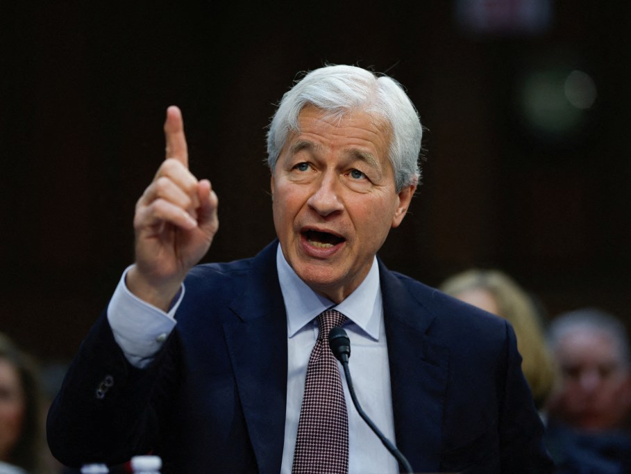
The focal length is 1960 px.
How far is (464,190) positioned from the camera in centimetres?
1383

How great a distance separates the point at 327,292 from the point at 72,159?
940cm

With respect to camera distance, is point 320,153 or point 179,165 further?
point 320,153

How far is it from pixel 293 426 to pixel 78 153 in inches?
387

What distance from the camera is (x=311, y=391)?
4324 mm

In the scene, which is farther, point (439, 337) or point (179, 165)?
point (439, 337)

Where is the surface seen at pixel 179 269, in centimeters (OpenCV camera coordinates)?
(-27, 6, 382)

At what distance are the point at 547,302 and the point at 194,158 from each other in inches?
106

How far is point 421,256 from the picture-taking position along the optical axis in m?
13.8

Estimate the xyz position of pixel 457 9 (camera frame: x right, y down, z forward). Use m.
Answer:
(1.01, -1.61, 13.85)

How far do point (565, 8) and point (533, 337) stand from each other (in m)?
7.11

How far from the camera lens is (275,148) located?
4.74m

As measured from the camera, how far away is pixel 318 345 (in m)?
4.51

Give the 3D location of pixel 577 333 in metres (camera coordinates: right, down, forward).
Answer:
(1.25, 0.46, 9.32)

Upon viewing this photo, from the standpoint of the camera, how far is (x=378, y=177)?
4.69 m

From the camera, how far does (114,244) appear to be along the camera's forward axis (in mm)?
13794

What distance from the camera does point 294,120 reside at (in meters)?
4.61

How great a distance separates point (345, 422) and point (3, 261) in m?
9.72

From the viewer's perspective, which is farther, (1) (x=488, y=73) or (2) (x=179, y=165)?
(1) (x=488, y=73)

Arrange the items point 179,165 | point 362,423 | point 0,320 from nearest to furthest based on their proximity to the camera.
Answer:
point 179,165 → point 362,423 → point 0,320

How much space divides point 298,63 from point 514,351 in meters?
9.26

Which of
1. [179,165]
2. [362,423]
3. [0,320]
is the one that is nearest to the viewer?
[179,165]

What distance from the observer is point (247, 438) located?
418cm
